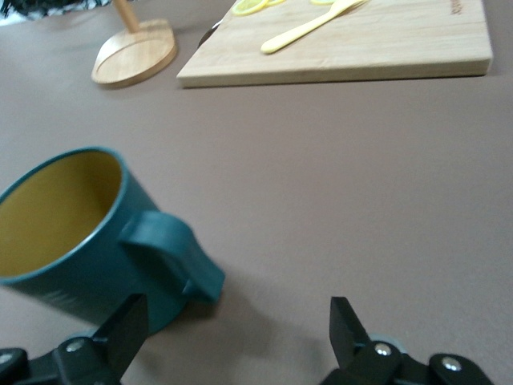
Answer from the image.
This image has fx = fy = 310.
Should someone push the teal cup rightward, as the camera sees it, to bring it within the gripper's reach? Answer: yes
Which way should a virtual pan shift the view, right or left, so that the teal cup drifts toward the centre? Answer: left
